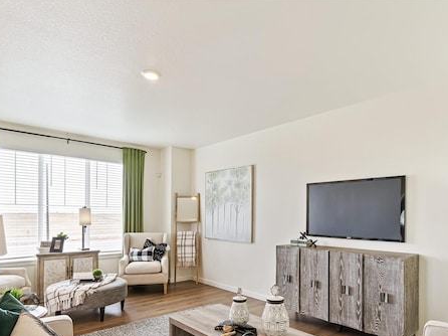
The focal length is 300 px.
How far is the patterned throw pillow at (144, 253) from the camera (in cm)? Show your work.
Opposite edges: (131, 254), (153, 254)
Real size ≈ 38.0 cm
Size in pixels = 153 - 131 = 22 px
Distance = focal length * real size / size in pixels = 300 * 38.0 / 22 = 518.2 cm
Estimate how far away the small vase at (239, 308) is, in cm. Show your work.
Opposite edges: (240, 287), (235, 324)
Real size ≈ 27.1 cm
Size in pixels = sqrt((240 - 235)^2 + (324 - 287)^2) = 37 px
Distance = focal length * real size / size in pixels = 300 * 27.1 / 37 = 219.7 cm
